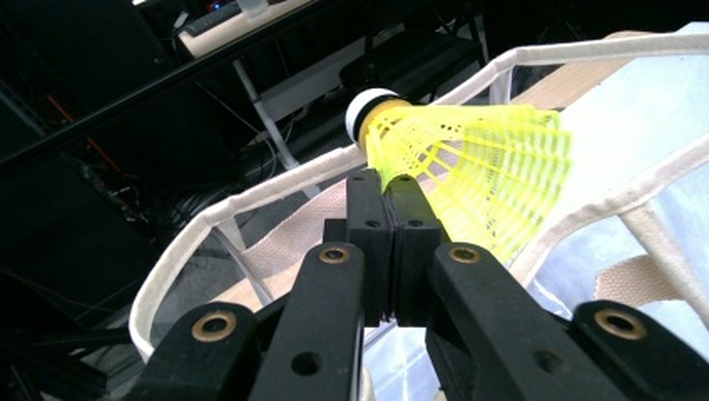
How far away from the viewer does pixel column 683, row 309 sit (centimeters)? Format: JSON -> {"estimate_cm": 26.9}
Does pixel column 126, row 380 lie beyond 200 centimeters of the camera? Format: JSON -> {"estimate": false}
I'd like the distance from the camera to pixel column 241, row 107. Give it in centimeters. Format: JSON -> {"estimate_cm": 177.3}
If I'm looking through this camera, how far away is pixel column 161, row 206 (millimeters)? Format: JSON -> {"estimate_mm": 1813}
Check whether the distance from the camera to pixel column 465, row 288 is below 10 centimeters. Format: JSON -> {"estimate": true}
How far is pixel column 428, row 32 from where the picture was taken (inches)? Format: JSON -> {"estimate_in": 55.4}
